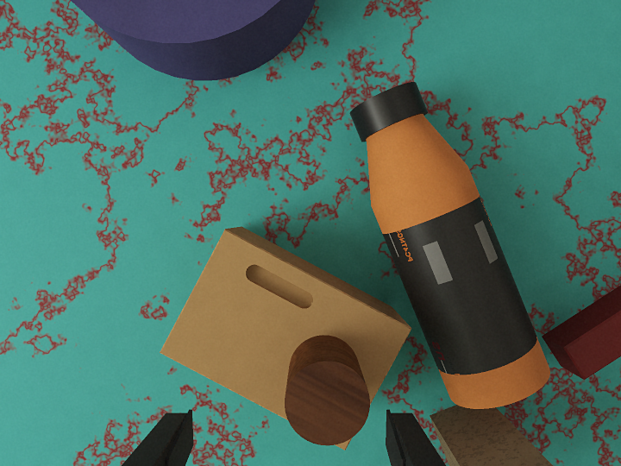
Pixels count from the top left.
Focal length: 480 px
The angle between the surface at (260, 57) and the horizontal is 90°.
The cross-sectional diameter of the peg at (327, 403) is 2.7 centimetres.
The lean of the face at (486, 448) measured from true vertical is 0°.
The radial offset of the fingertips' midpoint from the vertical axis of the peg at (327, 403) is 1.2 centimetres.
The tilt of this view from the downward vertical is 2°.
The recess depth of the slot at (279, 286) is 0.4 centimetres.
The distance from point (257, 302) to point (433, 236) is 7.2 centimetres.
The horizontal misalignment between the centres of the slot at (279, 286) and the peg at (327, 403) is 3.6 centimetres.
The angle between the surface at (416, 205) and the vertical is 67°.
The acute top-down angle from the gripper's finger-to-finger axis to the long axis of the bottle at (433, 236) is 67°.
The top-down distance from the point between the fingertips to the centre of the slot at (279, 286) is 2.7 centimetres.
